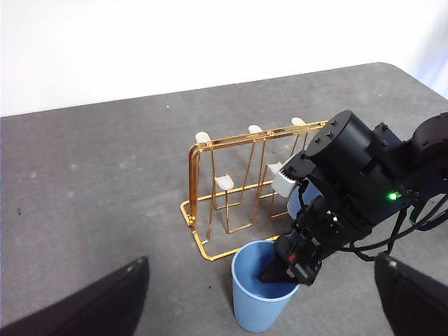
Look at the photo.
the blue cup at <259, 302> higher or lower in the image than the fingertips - lower
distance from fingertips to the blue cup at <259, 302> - 0.289 m
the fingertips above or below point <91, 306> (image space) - above
